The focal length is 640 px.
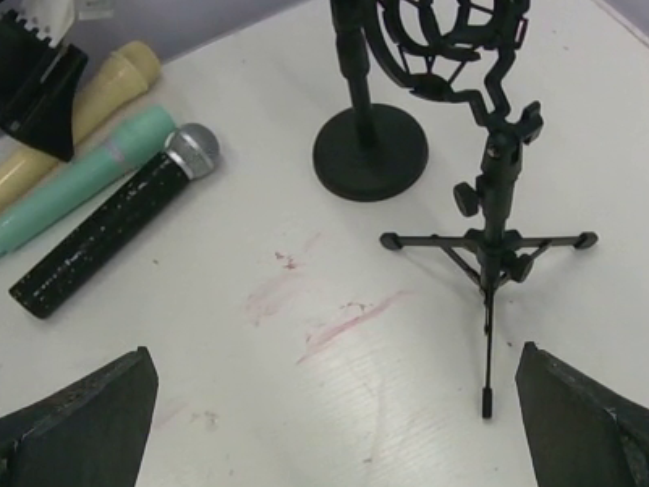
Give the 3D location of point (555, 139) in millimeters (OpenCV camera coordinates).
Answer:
(218, -97, 591)

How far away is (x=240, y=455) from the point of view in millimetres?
486

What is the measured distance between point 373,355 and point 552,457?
0.40 m

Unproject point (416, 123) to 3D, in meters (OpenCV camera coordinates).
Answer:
(0.089, -0.114, 0.612)

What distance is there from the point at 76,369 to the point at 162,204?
6.61 inches

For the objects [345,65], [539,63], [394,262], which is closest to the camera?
[345,65]

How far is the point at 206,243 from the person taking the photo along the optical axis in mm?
597

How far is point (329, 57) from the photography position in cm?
70.0

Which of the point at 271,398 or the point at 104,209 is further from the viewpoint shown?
the point at 104,209

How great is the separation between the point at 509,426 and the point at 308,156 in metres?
0.32

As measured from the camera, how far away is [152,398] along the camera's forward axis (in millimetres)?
149

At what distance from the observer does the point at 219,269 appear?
22.81 inches

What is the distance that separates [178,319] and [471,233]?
26.6 centimetres

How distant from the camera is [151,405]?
14.7cm

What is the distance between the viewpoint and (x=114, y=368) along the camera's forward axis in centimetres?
13.1

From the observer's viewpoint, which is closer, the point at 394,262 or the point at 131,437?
the point at 131,437

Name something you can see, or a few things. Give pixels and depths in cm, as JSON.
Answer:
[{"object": "cream microphone", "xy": [84, 109], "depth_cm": 66.8}]

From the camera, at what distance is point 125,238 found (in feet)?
1.96
